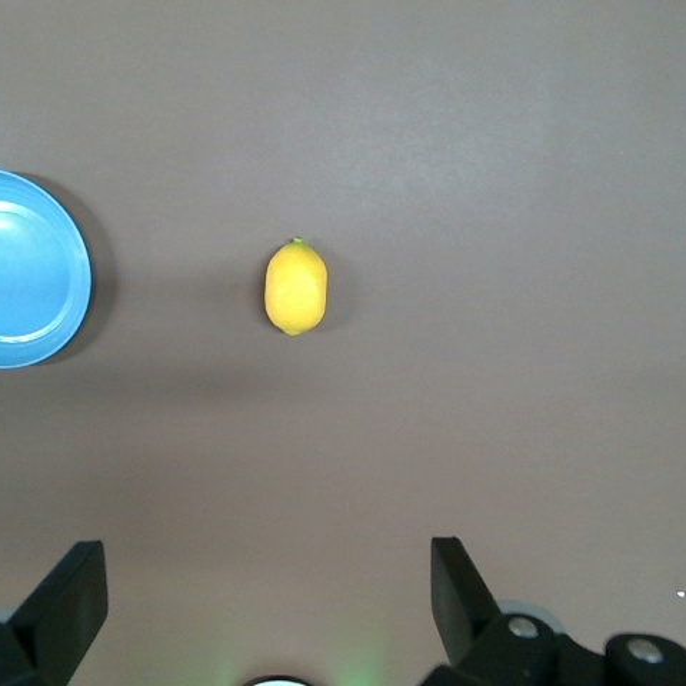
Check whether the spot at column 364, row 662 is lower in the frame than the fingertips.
Yes.
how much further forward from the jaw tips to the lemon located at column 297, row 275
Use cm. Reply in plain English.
Along the tool axis, the lemon located at column 297, row 275 sits beyond the tool tip by 35.7 centimeters.
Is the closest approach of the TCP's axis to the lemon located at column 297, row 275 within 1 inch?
no
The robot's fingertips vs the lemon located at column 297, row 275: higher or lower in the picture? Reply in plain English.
In the picture, the robot's fingertips appear lower than the lemon located at column 297, row 275.
